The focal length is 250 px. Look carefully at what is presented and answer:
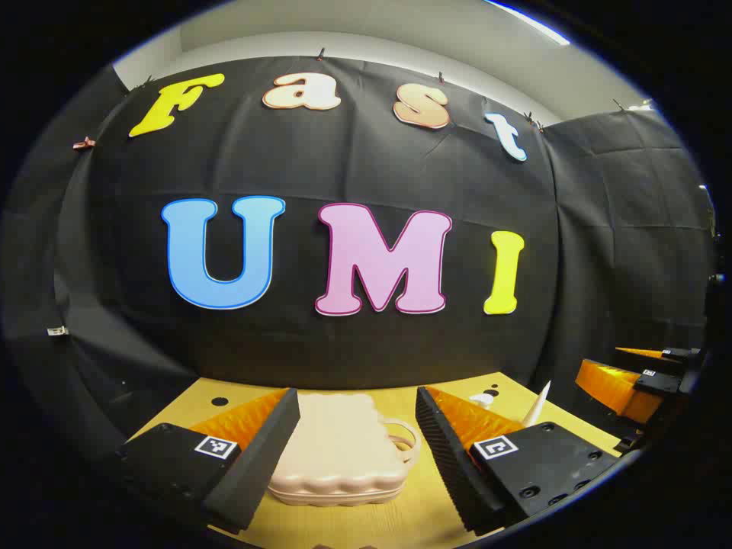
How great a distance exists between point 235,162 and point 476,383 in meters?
1.11

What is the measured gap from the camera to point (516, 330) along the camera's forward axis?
0.75 meters

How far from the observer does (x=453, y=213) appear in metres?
0.68

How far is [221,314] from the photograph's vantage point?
578 millimetres

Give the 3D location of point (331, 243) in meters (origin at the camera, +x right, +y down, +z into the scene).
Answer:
(-0.087, -0.089, 0.607)

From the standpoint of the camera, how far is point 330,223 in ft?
1.98

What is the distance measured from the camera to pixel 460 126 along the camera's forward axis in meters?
0.71

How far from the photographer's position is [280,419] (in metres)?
0.10

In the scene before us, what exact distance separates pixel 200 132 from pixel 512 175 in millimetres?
1091

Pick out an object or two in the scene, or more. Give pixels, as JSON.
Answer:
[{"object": "closed pale pink suitcase", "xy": [337, 451]}]

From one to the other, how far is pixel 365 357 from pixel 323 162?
641mm

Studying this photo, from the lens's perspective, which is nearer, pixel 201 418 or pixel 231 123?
pixel 201 418

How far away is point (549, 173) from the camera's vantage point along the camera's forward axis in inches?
30.20

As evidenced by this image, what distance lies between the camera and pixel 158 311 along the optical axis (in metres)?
0.54

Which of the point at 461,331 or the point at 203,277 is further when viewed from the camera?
the point at 461,331

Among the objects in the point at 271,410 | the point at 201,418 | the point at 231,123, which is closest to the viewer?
the point at 271,410

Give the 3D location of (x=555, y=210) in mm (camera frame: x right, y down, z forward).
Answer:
(785, -305, 753)

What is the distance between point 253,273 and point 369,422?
1.541ft
